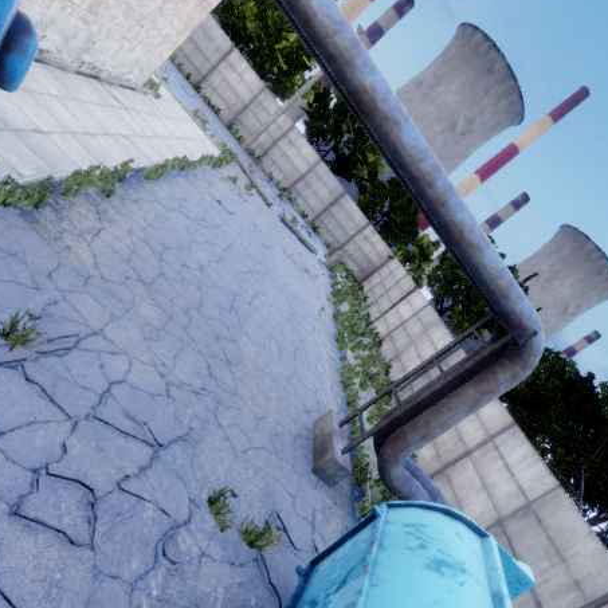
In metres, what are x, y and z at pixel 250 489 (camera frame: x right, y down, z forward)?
(-0.82, 2.89, 6.51)

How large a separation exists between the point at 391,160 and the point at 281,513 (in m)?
6.20

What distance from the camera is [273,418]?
8801mm

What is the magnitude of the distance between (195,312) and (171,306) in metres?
0.72

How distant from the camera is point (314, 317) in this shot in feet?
55.7

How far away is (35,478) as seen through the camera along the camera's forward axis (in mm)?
4294

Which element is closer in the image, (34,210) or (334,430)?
(34,210)

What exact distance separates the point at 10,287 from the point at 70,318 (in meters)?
0.77

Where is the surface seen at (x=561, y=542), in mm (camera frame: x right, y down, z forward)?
(6082, 5631, 9029)

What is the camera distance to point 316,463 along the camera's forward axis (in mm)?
8627

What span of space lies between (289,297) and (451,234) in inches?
368

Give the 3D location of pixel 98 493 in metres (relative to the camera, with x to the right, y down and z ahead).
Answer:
(-2.13, 2.00, 4.55)

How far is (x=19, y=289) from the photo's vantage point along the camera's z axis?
230 inches

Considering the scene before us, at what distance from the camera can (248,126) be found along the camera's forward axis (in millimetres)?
32210

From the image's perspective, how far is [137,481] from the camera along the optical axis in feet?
16.5

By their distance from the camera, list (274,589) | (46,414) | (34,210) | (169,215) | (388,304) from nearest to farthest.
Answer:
(46,414)
(274,589)
(34,210)
(169,215)
(388,304)

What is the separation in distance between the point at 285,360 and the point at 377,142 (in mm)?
6037

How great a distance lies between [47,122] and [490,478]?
558 inches

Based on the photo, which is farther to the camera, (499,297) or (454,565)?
(499,297)

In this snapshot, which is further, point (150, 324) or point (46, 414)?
point (150, 324)

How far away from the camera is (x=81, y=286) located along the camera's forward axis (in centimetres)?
695

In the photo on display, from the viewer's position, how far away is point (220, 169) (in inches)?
822

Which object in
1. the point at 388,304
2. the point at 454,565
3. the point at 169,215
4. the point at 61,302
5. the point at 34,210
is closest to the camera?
the point at 454,565
